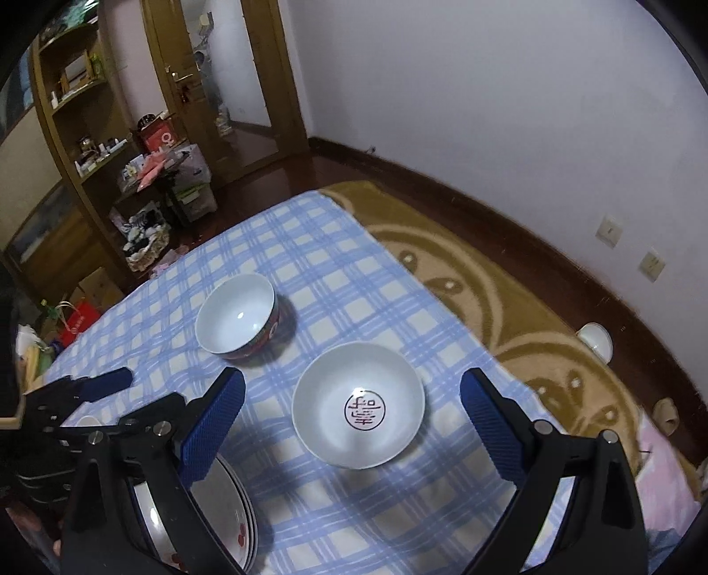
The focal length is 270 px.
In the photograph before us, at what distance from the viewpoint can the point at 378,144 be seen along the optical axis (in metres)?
1.411

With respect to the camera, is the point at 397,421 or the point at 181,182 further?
the point at 181,182

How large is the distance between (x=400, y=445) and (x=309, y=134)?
7.464ft

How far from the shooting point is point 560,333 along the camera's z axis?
0.276 metres

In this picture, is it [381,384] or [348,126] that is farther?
[348,126]

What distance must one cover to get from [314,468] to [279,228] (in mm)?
389

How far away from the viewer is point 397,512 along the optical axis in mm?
180

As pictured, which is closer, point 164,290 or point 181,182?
point 164,290

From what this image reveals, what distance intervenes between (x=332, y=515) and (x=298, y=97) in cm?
227.9

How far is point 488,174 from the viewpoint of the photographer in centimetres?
94.7

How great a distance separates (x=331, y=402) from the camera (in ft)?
0.839

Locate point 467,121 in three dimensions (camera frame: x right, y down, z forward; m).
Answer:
(0.457, -0.685, 0.865)

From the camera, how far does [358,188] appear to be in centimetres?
56.4

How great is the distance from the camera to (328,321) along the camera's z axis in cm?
32.5

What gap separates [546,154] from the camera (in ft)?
2.208

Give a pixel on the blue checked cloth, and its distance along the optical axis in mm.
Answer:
(336, 274), 370 mm

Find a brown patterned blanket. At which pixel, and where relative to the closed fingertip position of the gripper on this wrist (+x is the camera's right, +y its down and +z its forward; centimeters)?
(508, 291), offset (21.2, -3.9, 20.3)

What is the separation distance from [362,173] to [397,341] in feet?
5.035

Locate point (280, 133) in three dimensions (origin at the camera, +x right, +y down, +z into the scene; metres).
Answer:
(-0.555, -1.227, 1.785)
